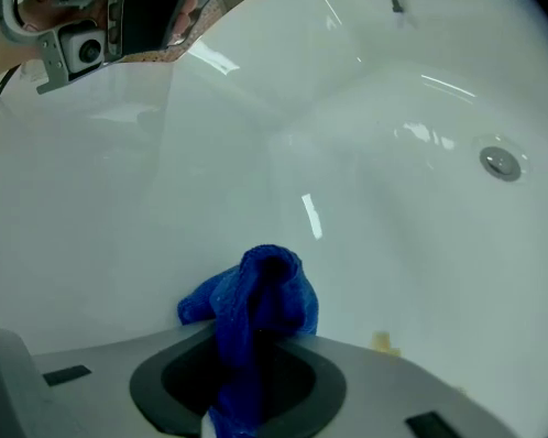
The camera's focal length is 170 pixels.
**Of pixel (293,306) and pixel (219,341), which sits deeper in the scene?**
pixel (293,306)

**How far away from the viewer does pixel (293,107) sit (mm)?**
501

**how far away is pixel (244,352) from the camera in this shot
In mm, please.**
75

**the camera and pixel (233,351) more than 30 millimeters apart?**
Yes.

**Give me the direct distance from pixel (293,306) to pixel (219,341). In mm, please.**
49

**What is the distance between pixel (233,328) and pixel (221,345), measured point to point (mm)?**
13

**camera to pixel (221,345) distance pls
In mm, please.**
73

